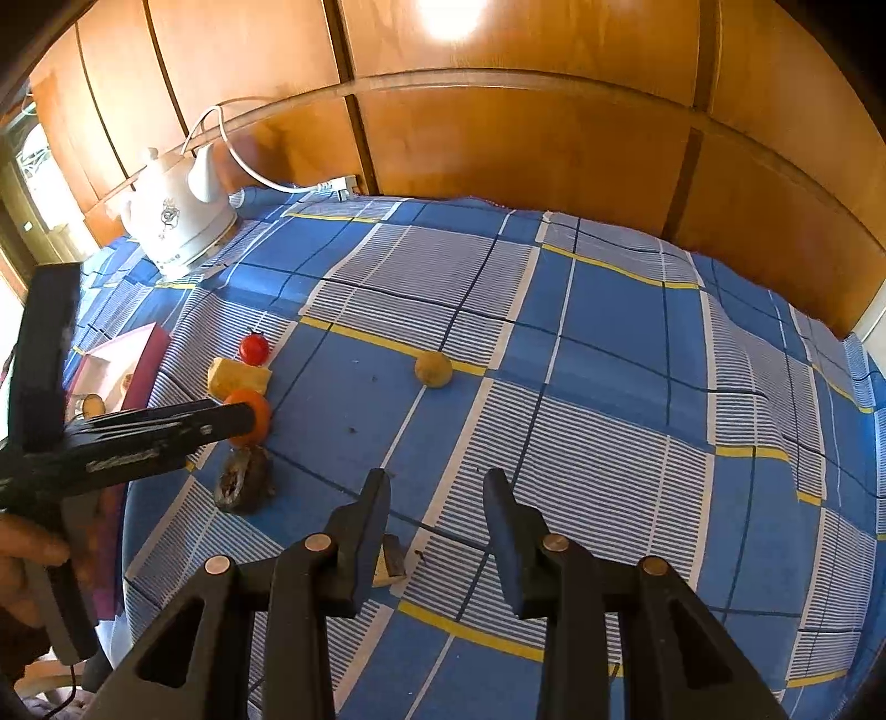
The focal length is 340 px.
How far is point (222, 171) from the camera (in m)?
0.433
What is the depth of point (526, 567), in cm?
7.2
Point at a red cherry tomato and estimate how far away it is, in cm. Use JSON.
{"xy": [253, 346], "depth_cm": 24.3}
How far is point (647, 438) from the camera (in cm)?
19.0
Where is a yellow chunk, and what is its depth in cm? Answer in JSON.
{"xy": [226, 376], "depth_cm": 20.8}
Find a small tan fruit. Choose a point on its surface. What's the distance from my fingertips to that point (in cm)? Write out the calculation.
Where the fingertips would meet: pixel (438, 480), depth ≈ 12.9 cm
Small tan fruit: pixel (432, 366), depth ≈ 21.9 cm
Ahead = object depth - fingertip depth = 21.9 - 12.9 = 9.0 cm
Right of the fingertips ≈ -0.4 cm
Down from the fingertips ≈ -5.0 cm
Total distance = √(ahead² + right² + down²) = √(9.0² + (-0.4)² + (-5.0)²) = 10.3 cm
